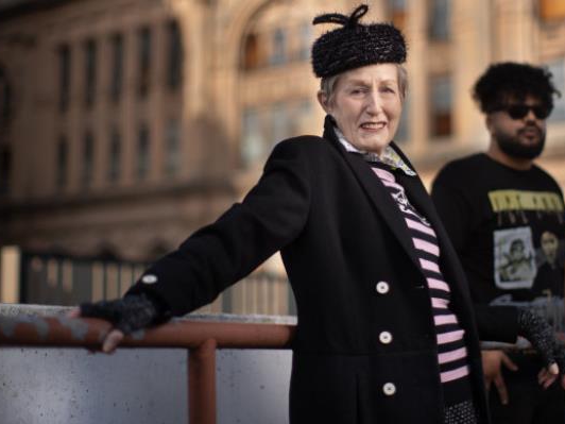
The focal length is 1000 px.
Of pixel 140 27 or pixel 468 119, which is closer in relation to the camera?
pixel 468 119

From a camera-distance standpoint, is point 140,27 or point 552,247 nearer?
point 552,247

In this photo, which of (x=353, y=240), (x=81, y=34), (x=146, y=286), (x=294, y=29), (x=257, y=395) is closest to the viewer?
(x=146, y=286)

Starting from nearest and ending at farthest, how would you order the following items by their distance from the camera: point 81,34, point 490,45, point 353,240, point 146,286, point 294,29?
point 146,286 → point 353,240 → point 490,45 → point 294,29 → point 81,34

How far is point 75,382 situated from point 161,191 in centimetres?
3099

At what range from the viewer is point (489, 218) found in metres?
3.88

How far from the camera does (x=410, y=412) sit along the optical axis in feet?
8.10

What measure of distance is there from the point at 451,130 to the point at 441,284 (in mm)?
26563

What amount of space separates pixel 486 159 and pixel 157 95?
32.1 m

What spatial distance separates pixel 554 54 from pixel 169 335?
85.4ft

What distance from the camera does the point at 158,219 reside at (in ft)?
112

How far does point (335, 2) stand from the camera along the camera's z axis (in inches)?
1149

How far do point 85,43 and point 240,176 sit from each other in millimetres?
10489

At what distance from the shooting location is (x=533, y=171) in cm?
416

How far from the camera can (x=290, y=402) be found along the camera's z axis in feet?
8.25

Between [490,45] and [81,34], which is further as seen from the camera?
[81,34]

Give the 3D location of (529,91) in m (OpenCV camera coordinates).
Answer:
(1.02, -0.50, 4.12)

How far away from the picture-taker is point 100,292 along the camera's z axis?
11.3 metres

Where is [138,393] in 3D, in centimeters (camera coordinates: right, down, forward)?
(-47, 59, 325)

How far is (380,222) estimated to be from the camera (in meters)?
2.59

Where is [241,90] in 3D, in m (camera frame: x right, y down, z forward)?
(-1.39, -4.10, 33.88)

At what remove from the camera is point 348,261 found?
100 inches

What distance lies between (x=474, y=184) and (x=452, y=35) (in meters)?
25.4
